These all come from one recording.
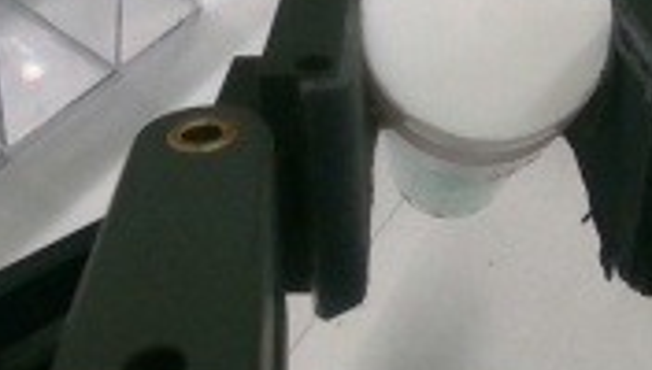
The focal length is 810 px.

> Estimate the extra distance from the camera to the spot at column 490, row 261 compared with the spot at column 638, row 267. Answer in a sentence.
From the viewpoint, the spot at column 490, row 261 is farther than the spot at column 638, row 267 by approximately 0.144 metres.
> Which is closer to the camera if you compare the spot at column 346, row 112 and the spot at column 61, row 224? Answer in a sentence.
Comparing the spot at column 346, row 112 and the spot at column 61, row 224, the smaller distance from the camera belongs to the spot at column 346, row 112.
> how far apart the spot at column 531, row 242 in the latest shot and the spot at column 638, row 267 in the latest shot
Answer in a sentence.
The 3D distance between the spot at column 531, row 242 in the latest shot and the spot at column 638, row 267 in the latest shot comes to 0.153 metres.
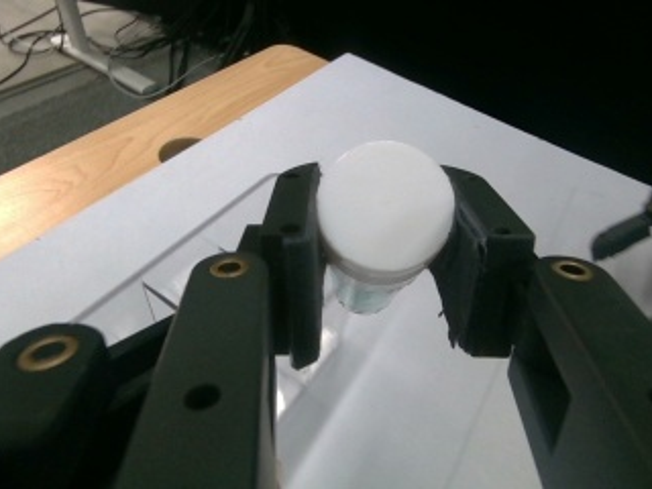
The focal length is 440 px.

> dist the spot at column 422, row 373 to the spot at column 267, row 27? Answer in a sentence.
Going straight from the spot at column 422, row 373 to the spot at column 267, row 27 covers 1.113 metres.
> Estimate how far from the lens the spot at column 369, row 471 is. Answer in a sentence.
The camera is separated from the spot at column 369, row 471 by 0.228 metres.
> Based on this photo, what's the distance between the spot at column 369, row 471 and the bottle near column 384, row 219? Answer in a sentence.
A straight line from the spot at column 369, row 471 to the bottle near column 384, row 219 would be 0.182 metres long.
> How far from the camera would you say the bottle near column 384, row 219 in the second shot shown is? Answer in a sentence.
Relative to the camera, the bottle near column 384, row 219 in the second shot shown sits at a depth of 0.096 metres.
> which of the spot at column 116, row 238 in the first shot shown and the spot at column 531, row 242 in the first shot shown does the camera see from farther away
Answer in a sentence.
Of the pair the spot at column 116, row 238 in the first shot shown and the spot at column 531, row 242 in the first shot shown, the one farther out is the spot at column 531, row 242 in the first shot shown.
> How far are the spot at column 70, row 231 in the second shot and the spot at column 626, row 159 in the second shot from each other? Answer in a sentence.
The Euclidean distance from the spot at column 70, row 231 in the second shot to the spot at column 626, row 159 in the second shot measures 0.747 metres.
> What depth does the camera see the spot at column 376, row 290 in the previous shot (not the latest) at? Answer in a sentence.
Looking through the camera, the spot at column 376, row 290 in the previous shot (not the latest) is about 0.221 metres away.
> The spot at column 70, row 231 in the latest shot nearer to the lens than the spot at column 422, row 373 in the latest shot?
No
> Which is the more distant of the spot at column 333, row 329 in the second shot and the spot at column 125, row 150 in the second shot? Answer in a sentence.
Measured from the camera, the farther of the spot at column 333, row 329 in the second shot and the spot at column 125, row 150 in the second shot is the spot at column 125, row 150 in the second shot.
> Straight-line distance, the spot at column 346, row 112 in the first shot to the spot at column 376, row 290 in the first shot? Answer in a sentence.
The distance separating the spot at column 346, row 112 in the first shot and the spot at column 376, row 290 in the first shot is roughly 0.141 metres.
